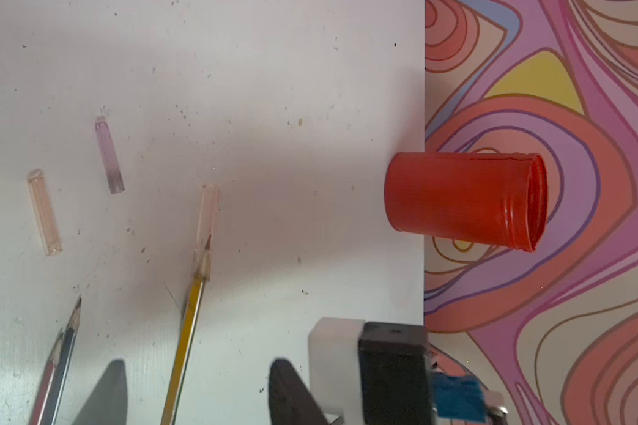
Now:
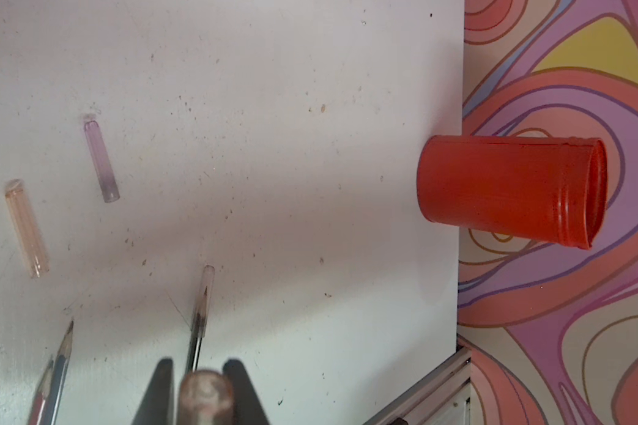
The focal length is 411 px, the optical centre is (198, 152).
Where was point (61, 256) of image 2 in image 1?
[72, 239]
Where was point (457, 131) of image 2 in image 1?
[420, 149]
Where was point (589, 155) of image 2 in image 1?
[529, 167]
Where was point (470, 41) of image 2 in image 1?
[430, 70]
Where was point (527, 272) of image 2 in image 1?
[485, 279]
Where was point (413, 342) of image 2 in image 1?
hidden
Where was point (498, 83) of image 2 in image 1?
[456, 107]
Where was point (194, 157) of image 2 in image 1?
[188, 159]
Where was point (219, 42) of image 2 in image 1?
[211, 60]
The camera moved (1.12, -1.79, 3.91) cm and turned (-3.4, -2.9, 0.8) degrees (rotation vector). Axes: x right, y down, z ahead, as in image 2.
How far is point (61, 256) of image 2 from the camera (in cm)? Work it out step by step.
Same point in image 1: (72, 239)
Lens distortion: small
With the camera's turn undone = (72, 239) rotated by (3.4, 2.9, -0.8) degrees = (97, 214)
Disparity in y = 214 - 256 = -42 px
Pixels from centre = 214 - 152 = 62 px
Depth = (focal length × move down - pixels from centre × move ahead) / disparity = (411 × (-1.79) - 62 × 3.91) / (-42) = (-735.69 - 242.42) / (-42) = -978.11 / (-42) = 23.3 cm
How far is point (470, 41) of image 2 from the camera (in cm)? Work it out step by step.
Same point in image 1: (430, 70)
Lens distortion: small, but non-square pixels can throw off triangulation
Estimated depth ≈ 61.0 cm
